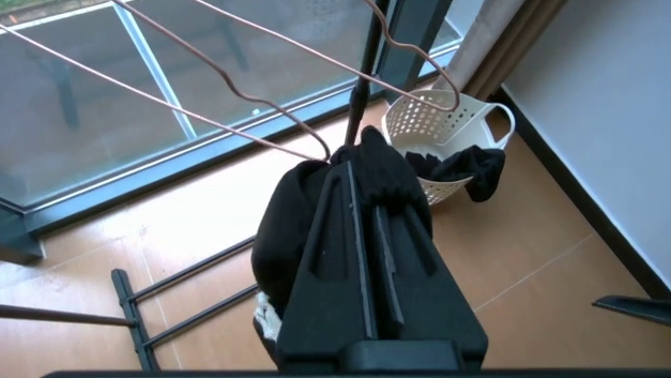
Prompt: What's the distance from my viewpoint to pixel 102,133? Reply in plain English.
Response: That's 1.116 m.

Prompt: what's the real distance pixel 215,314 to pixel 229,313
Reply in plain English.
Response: That's roughly 0.047 m.

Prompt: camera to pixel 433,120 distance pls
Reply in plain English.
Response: 1.412 m, roughly.

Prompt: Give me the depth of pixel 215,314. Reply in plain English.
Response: Somewhere near 1.190 m.

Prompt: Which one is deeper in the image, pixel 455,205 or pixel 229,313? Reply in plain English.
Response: That's pixel 455,205.

